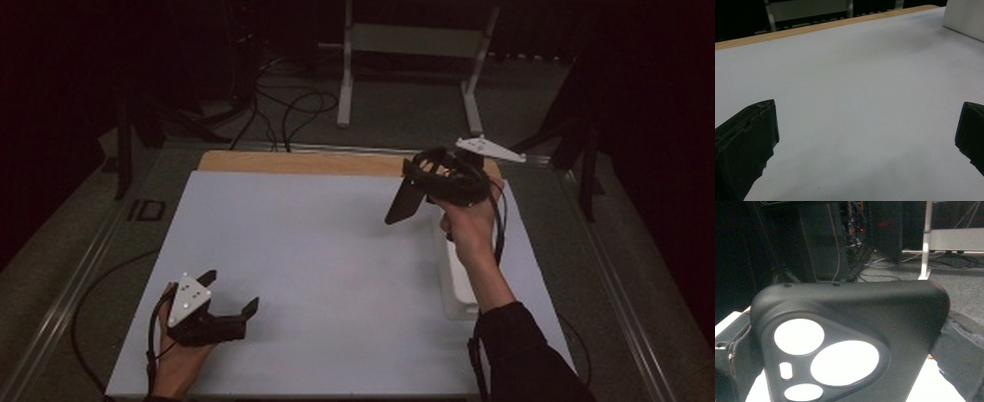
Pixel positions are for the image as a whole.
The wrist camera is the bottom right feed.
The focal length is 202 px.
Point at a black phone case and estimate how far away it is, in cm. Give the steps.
Pixel: (849, 354)
Opposite edges: (762, 352), (930, 348)
Size in the image = sqrt((930 - 762)^2 + (352 - 348)^2) = 168 px
True size ≈ 7.1 cm
Distance from the camera = focal length * true size / size in the image = 202 * 7.1 / 168 = 8.5 cm
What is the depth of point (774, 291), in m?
0.076
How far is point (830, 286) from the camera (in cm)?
7.8
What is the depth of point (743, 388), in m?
0.075
